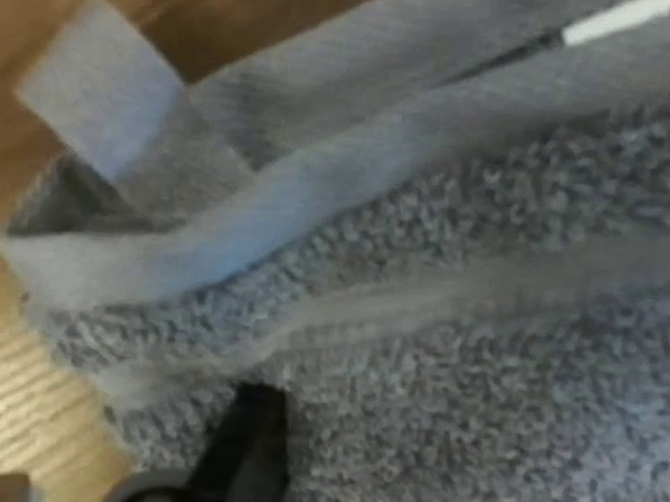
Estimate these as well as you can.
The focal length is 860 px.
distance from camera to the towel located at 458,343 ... 138 millimetres
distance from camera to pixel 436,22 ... 124 millimetres
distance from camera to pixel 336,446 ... 148 millimetres
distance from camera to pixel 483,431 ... 145 millimetres
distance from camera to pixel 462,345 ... 139 millimetres
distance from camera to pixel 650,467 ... 146 millimetres
